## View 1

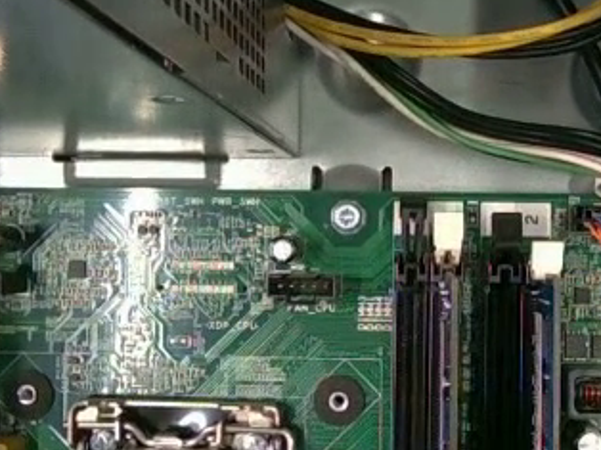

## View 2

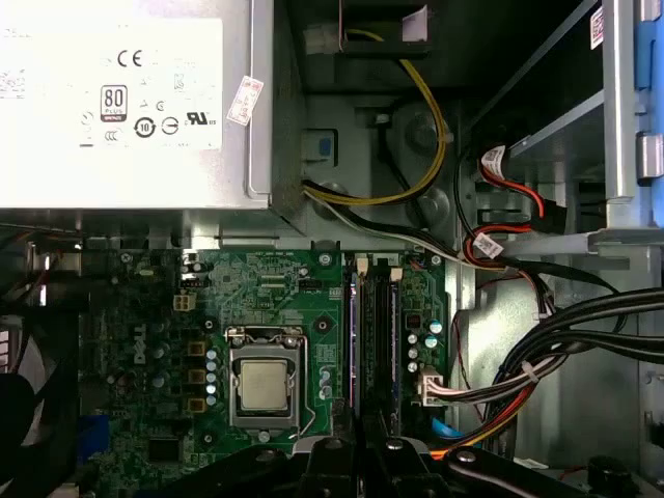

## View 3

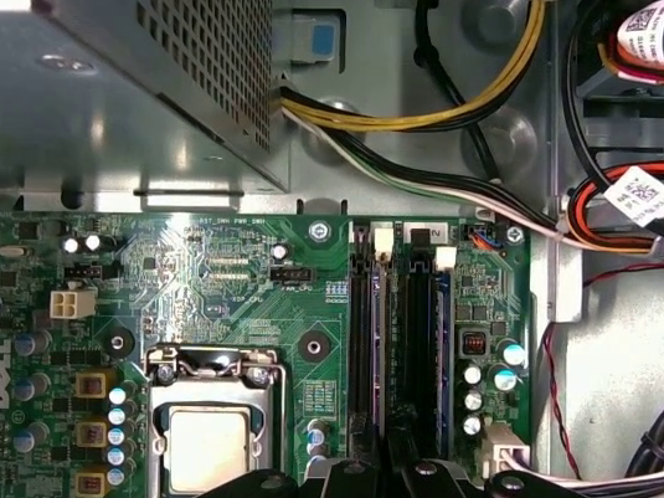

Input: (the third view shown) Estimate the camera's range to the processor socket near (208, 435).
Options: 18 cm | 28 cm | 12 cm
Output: 18 cm
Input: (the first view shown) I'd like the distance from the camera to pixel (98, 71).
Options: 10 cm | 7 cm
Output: 10 cm
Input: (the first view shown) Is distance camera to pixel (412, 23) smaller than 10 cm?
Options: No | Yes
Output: No
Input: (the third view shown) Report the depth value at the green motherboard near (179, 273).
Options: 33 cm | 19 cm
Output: 19 cm
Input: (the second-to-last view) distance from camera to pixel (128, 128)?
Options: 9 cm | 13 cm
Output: 13 cm
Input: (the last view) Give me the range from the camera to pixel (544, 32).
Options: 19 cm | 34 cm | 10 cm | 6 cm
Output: 19 cm
